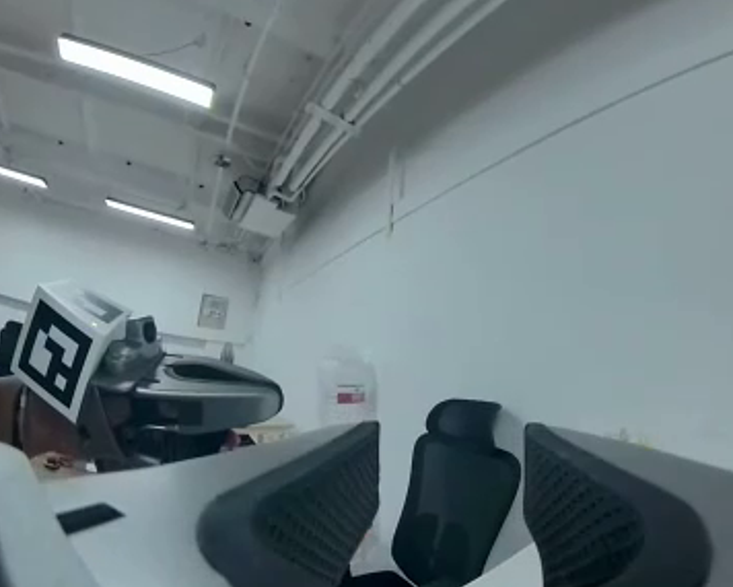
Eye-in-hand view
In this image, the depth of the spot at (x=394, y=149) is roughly 1.987 metres.
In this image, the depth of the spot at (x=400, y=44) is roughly 1.256 metres.
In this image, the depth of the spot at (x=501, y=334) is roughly 1.031 metres.
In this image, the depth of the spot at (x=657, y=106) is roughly 0.580 metres.
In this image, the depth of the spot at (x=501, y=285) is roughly 1.062 metres.
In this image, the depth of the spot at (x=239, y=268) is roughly 5.438 metres.
